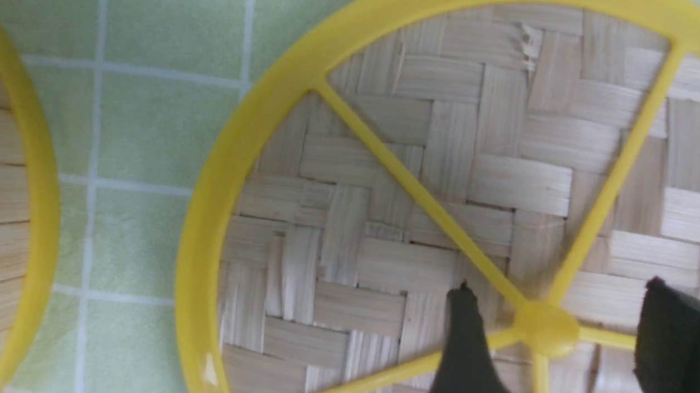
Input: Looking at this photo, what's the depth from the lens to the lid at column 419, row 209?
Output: Roughly 16.4 cm.
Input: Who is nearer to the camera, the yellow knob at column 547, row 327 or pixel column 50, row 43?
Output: The yellow knob at column 547, row 327.
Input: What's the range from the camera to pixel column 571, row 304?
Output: Roughly 15.8 cm.
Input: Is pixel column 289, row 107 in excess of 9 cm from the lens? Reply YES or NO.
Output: YES.
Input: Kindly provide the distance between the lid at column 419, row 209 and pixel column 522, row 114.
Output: Roughly 4.6 cm.
